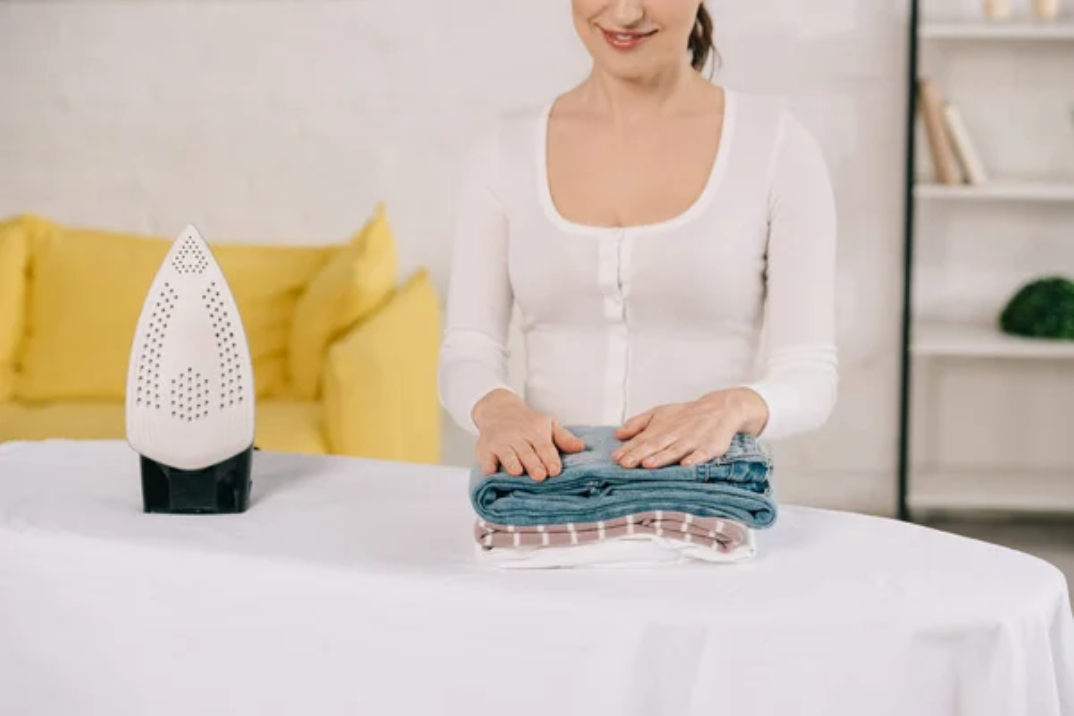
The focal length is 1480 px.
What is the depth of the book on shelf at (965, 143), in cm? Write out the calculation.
Opposite edges: (946, 102), (979, 184)
True size ≈ 23.0 cm
Apparent size = √((979 - 946)² + (184 - 102)²) = 88 px
Distance from the camera = focal length × true size / apparent size = 1480 × 23.0 / 88 = 386.8 cm
